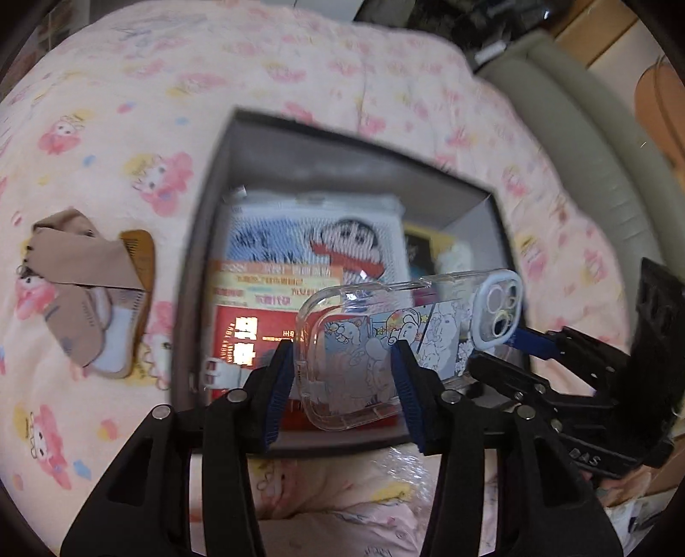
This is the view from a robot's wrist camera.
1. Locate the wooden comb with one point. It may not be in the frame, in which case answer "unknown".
(141, 256)
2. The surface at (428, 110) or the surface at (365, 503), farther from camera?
I'd go with the surface at (428, 110).
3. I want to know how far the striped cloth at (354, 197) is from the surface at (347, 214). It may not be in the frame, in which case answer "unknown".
unknown
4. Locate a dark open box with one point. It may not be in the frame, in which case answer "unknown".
(205, 205)
